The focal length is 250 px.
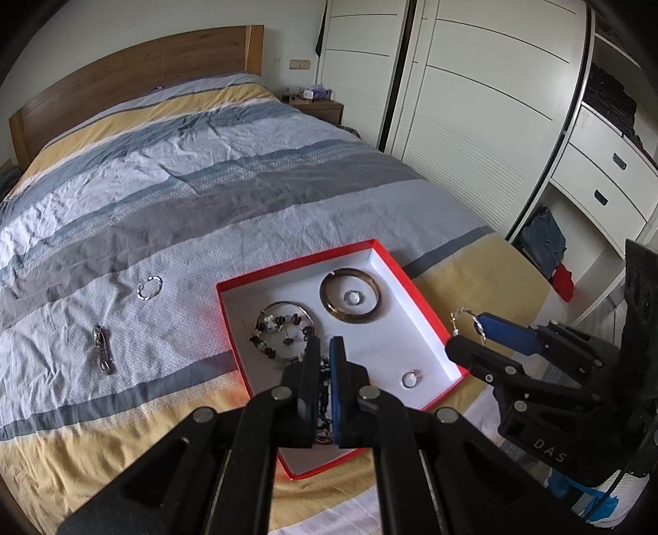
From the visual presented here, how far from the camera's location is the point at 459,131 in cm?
92.5

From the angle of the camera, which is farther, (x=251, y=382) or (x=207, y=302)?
(x=207, y=302)

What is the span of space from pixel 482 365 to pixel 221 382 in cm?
22.4

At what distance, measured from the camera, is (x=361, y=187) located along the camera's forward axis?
1.553ft

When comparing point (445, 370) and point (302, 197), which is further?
point (302, 197)

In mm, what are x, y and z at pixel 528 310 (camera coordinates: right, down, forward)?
(339, 55, 318)

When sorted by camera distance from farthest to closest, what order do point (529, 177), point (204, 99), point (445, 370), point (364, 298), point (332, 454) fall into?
point (204, 99), point (529, 177), point (364, 298), point (445, 370), point (332, 454)

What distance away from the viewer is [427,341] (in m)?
0.276

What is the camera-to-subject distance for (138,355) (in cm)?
21.8

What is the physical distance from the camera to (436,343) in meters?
0.264

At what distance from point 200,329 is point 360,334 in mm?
179

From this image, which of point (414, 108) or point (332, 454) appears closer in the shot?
point (332, 454)

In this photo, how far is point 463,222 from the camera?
0.452 m

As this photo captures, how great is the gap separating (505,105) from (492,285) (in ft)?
3.071

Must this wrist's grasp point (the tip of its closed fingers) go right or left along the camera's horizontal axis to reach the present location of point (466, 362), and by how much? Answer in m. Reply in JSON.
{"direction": "right", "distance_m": 0.085}

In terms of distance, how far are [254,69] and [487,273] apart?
1.779 m

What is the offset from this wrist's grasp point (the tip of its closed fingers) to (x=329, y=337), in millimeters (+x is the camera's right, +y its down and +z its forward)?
(4, 31, 139)

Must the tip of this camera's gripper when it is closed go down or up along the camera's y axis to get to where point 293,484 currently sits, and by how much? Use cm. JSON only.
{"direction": "down", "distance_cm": 14.8}

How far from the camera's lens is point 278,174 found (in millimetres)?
479

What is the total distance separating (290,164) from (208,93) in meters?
0.983

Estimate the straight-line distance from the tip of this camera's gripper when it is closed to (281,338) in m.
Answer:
0.141

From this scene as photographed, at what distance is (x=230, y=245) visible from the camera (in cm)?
33.0

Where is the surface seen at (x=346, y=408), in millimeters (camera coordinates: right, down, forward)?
(7, 42, 73)

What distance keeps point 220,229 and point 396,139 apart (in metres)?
1.326

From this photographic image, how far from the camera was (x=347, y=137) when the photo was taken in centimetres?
68.8

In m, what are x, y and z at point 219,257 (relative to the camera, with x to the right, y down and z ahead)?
(-0.142, -0.026, 0.317)

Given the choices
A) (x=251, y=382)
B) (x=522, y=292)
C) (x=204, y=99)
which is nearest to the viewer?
(x=251, y=382)
